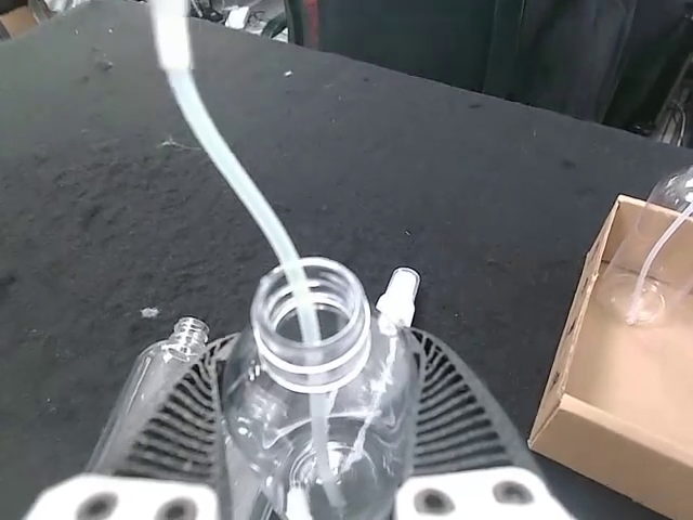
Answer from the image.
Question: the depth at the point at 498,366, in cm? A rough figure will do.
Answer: That's 27 centimeters.

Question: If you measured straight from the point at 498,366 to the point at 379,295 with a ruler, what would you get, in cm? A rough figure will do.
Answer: 8 centimeters

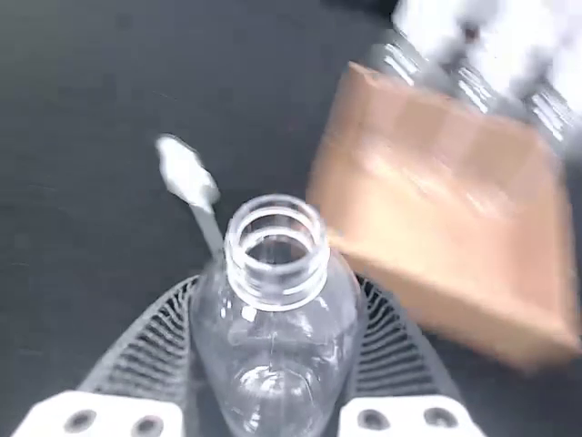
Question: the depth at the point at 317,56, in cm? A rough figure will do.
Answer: That's 37 centimeters.

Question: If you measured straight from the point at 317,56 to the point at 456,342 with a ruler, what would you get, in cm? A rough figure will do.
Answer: 26 centimeters

